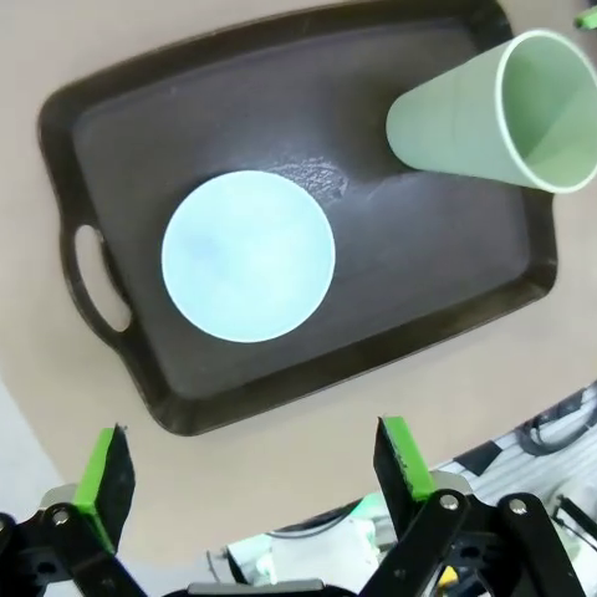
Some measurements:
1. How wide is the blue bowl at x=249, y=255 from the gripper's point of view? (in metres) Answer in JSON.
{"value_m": 0.12}
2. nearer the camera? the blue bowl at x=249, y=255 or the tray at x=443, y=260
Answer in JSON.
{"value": "blue bowl"}
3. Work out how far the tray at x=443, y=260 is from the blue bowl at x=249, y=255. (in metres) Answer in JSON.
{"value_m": 0.18}
